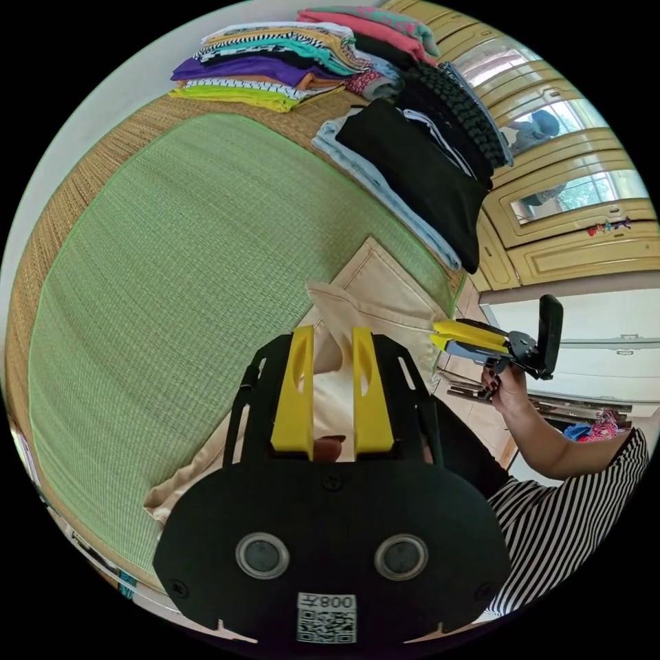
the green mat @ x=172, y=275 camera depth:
216 mm
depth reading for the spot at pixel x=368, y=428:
67 mm
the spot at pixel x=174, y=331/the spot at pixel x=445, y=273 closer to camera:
the spot at pixel x=174, y=331
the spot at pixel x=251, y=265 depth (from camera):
259 mm
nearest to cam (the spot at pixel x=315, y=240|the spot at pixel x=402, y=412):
the spot at pixel x=402, y=412
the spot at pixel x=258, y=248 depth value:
261 mm
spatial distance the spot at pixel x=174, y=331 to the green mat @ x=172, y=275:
83 mm
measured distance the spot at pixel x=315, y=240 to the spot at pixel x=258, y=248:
94 mm
